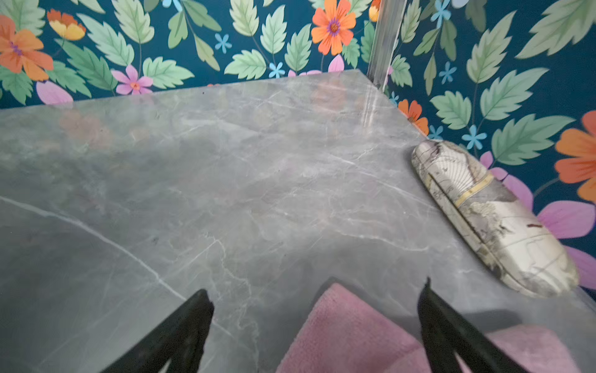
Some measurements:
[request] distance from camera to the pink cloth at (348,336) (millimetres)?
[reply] 148 millimetres
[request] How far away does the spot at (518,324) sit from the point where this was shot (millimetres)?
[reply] 155 millimetres
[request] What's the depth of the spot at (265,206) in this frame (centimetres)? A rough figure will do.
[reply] 22 centimetres
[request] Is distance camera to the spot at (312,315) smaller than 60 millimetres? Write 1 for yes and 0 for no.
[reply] 0
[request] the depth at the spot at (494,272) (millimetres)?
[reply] 168 millimetres
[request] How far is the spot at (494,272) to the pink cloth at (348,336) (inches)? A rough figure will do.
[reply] 5 inches
